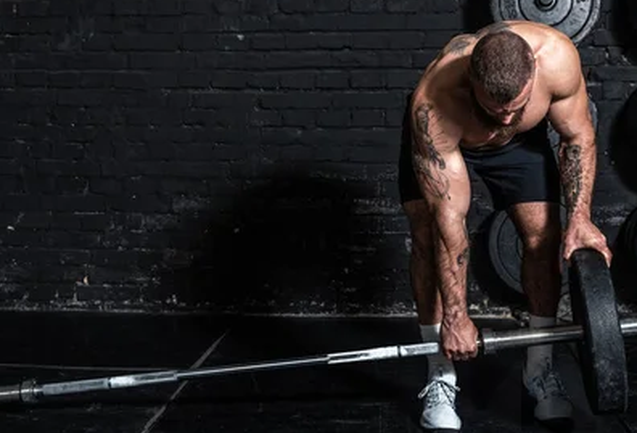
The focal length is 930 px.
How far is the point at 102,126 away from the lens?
12.8ft

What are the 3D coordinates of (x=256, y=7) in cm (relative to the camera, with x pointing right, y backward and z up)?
(-26, -379, 86)

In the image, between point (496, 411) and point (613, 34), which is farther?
point (613, 34)

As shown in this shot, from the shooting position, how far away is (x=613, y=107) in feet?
12.1

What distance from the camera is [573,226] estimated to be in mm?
2339

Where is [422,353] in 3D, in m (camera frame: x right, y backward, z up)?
(0.26, -2.37, -0.34)

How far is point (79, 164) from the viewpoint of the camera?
3926 millimetres

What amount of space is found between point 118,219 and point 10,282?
55 centimetres

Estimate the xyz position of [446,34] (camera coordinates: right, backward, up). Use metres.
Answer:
(0.52, -3.74, 0.73)

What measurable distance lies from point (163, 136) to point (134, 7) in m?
0.55

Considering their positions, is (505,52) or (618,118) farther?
(618,118)

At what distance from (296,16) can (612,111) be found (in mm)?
1322

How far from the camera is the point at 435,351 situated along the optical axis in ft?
7.79

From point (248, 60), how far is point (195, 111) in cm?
31

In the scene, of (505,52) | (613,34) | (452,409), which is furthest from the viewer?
(613,34)

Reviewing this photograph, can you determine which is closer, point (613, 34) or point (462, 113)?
point (462, 113)

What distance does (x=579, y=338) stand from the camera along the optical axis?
7.12 feet

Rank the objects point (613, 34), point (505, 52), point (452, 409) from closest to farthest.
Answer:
point (505, 52), point (452, 409), point (613, 34)

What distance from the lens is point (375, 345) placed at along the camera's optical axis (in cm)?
337

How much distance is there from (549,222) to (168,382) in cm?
115

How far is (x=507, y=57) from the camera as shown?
2043 millimetres

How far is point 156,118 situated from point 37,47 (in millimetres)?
592

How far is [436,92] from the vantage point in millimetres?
2295
